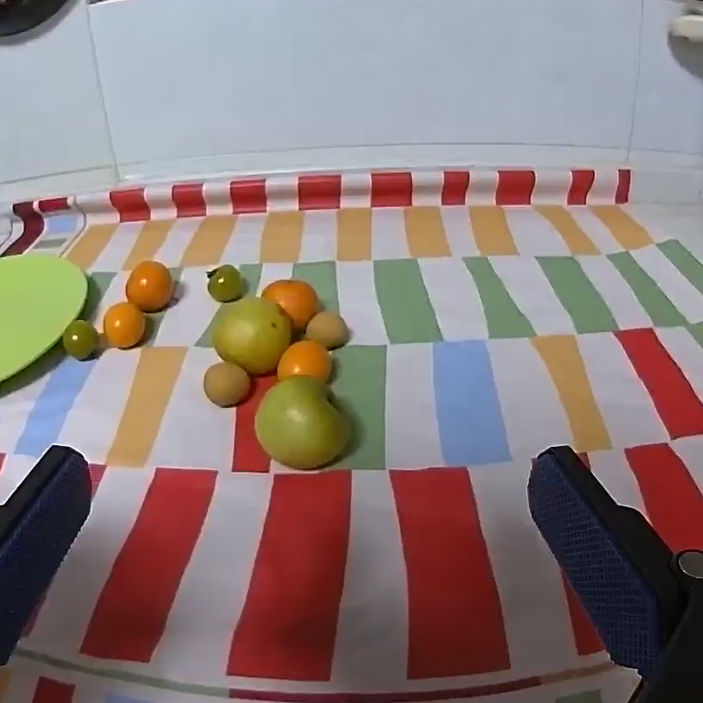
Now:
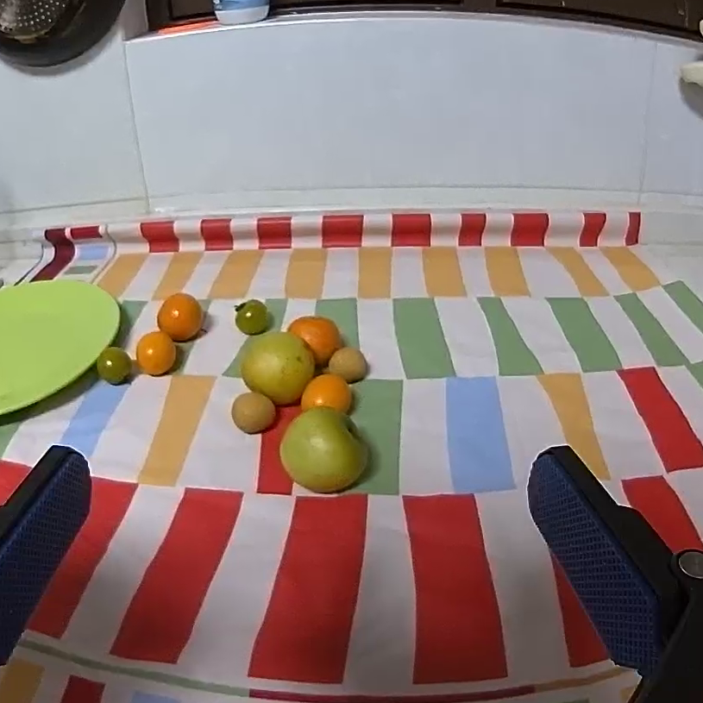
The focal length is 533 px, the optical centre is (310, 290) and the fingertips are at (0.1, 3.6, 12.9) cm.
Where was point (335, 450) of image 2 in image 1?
[313, 423]
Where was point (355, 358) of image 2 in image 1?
[335, 323]
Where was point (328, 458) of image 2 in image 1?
[306, 431]
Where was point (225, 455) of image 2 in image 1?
[197, 431]
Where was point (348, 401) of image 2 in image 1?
[328, 369]
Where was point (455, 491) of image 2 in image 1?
[446, 464]
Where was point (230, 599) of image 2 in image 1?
[206, 590]
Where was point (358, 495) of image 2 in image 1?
[341, 471]
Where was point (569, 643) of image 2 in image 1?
[575, 629]
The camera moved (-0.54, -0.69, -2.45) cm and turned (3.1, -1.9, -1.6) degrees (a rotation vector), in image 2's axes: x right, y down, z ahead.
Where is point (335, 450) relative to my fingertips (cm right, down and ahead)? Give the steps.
In image 1: (313, 423)
Lens distortion: small
Without the rotation = (313, 423) rotated by (-3.1, 1.9, 1.6) degrees = (327, 454)
Disparity in x = 327 − 335 = -8 px, too small to triangulate
Estimated depth ≈ 27.8 cm
Right of the camera ≈ 1.4 cm
Down from the camera ≈ 8.6 cm
From the fingertips = (right, down, depth) − fingertips = (1.4, 8.6, 27.8) − (0.1, 3.6, 12.9) = (1.3, 5.0, 14.9) cm
Would closing now pinch that exact spot? no
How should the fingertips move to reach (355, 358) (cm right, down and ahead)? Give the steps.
In image 1: (335, 323)
Lens distortion: small
Without the rotation = (335, 323) rotated by (-3.1, 1.9, 1.6) degrees = (352, 353)
Disparity in y = 353 − 358 = -5 px, too small to triangulate
Estimated depth ≈ 37.7 cm
Right of the camera = (x − centre x) × depth ÷ focal length = (355 − 310) × 37.7 ÷ 533 = 3.2 cm
Down from the camera = (y − centre y) × depth ÷ focal length = (358 − 290) × 37.7 ÷ 533 = 4.8 cm
From the fingertips = (right, down, depth) − fingertips = (3.2, 4.8, 37.7) − (0.1, 3.6, 12.9) = (3.1, 1.2, 24.8) cm
Would closing now pinch that exact spot? no
